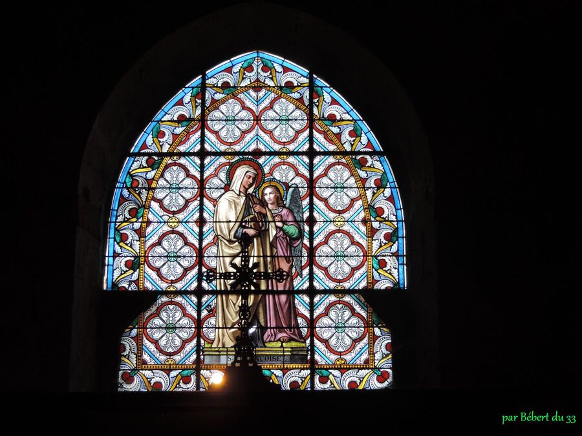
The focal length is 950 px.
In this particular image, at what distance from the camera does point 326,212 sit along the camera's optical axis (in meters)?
8.63

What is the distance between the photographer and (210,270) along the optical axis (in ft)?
22.1

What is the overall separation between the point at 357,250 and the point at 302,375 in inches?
48.4

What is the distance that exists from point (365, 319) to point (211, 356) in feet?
4.54

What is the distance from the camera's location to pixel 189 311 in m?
8.35

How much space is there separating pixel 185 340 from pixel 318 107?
253 cm

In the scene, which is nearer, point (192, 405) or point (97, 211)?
point (192, 405)

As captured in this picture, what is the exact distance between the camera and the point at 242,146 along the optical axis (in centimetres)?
888

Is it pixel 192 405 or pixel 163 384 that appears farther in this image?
pixel 163 384

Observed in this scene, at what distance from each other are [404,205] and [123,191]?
2589mm

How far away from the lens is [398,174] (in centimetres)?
875

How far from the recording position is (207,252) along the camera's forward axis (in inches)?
336

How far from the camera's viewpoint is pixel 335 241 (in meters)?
8.55

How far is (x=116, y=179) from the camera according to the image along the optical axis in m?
8.75

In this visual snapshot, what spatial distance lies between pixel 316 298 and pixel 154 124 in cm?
228

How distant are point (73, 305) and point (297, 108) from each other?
288 cm

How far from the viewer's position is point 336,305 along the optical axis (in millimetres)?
8352

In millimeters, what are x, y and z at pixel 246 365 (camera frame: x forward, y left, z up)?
(6391, 304, -996)

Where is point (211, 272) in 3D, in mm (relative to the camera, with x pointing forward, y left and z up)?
(6633, 560, -381)

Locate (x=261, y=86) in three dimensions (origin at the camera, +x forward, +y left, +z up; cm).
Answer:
(906, 28, 126)
